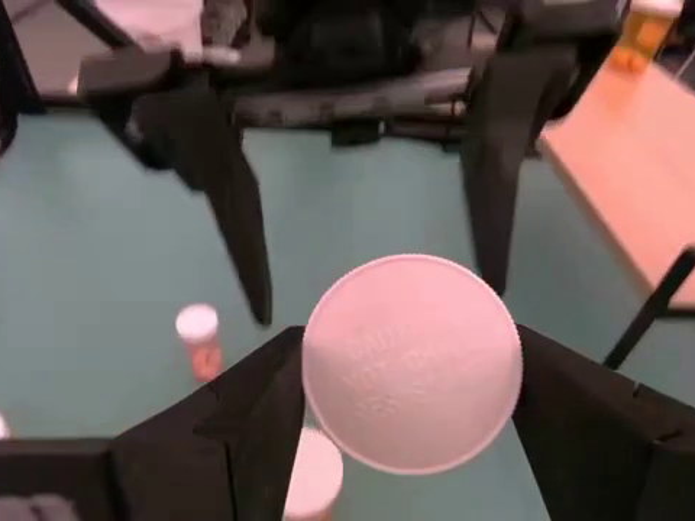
farther item, pixel (624, 70) vs pixel (258, 212) = pixel (624, 70)
real distance pixel (258, 212) to pixel (658, 281) (inches) = 8.2
pixel (448, 269) depth estimate (inches) = 3.9
